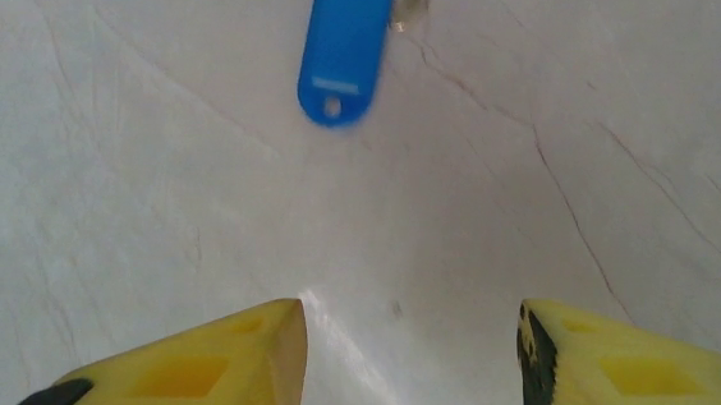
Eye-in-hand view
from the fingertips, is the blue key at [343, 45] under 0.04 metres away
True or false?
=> false
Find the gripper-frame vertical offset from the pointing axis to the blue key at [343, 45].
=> 0.034 metres up
